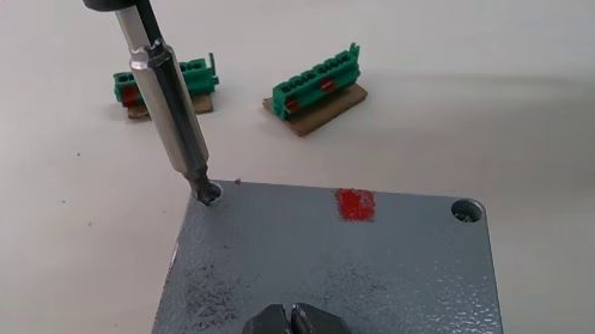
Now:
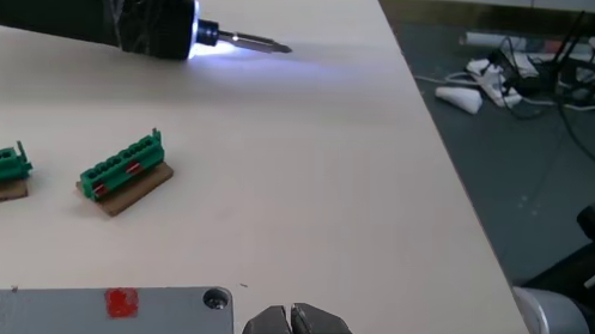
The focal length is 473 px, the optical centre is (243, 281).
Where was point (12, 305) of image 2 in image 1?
[236, 198]
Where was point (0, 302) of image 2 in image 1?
[223, 193]
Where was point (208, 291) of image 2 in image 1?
[457, 202]
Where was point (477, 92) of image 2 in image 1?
out of view
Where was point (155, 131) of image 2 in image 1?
[353, 45]
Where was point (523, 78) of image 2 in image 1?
out of view
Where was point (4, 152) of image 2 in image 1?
[195, 63]
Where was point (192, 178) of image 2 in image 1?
[387, 102]
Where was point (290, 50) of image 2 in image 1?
out of view
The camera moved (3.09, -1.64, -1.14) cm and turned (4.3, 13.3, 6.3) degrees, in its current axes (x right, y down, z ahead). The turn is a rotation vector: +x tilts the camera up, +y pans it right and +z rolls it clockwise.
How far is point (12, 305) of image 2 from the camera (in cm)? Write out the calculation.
Match in image 1: (236, 198)
Lens distortion: small
Without the rotation = (236, 198) rotated by (-4.3, -13.3, -6.3) degrees = (117, 240)
Shift in x = 117 - 12 = 105 px
Pixels from centre = 117 - 243 = -126 px
Depth = (focal length * move right - pixels from centre * move ahead) / shift = (473 * 3.09 - (-126) * (-1.14)) / 105 = (1461.57 - 143.64) / 105 = 1317.93 / 105 = 12.6 cm
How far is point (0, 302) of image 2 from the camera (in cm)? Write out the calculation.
Match in image 1: (223, 193)
Lens distortion: small
Without the rotation = (223, 193) rotated by (-4.3, -13.3, -6.3) degrees = (103, 236)
Shift in x = 103 - 0 = 103 px
Pixels from centre = 103 - 243 = -140 px
Depth = (focal length * move right - pixels from centre * move ahead) / shift = (473 * 3.09 - (-140) * (-1.14)) / 103 = (1461.57 - 159.6) / 103 = 1301.97 / 103 = 12.6 cm
